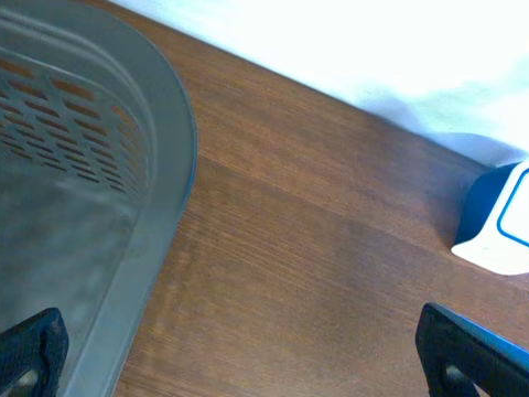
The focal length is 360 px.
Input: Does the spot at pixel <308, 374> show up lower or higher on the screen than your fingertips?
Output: lower
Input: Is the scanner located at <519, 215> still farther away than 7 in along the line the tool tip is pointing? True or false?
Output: true
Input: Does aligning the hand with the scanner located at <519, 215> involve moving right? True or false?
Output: true
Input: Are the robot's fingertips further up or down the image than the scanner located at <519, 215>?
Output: down
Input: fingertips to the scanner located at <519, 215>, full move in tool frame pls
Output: right 12.5 in, down 4.9 in, forward 11.4 in
